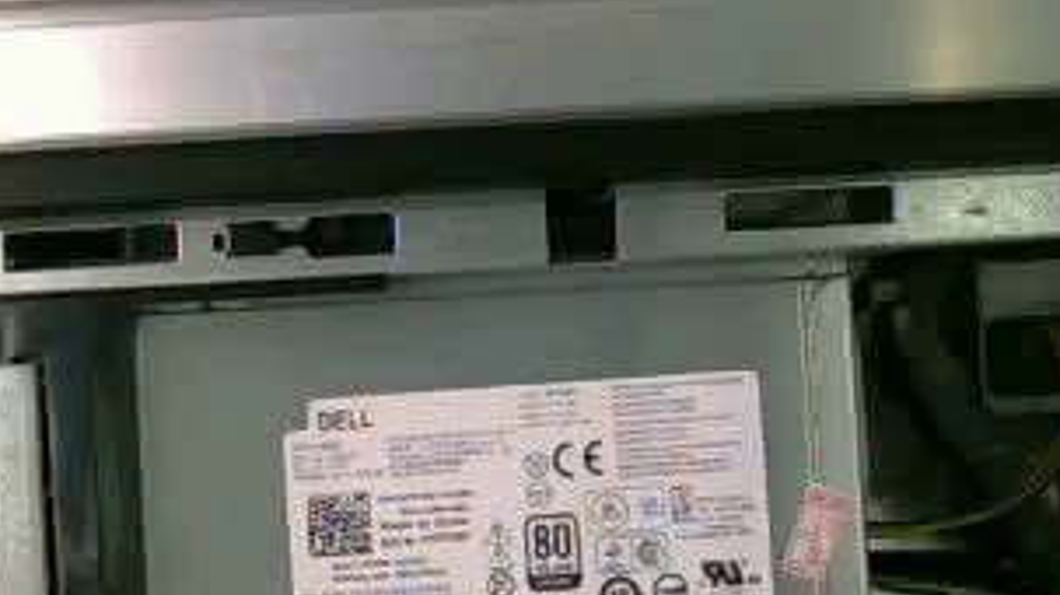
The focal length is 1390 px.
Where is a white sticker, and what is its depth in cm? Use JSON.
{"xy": [564, 512], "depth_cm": 22.3}
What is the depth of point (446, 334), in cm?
22.3
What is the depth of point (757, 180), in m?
0.215
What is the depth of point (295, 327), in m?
0.222
